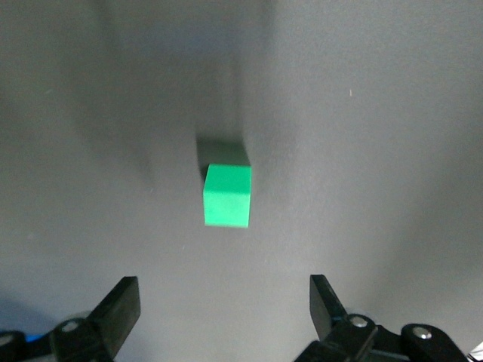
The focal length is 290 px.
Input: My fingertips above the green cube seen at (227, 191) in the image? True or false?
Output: false
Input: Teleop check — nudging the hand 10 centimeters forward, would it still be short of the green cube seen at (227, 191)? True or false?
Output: false
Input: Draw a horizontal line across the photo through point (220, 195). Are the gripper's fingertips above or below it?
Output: below
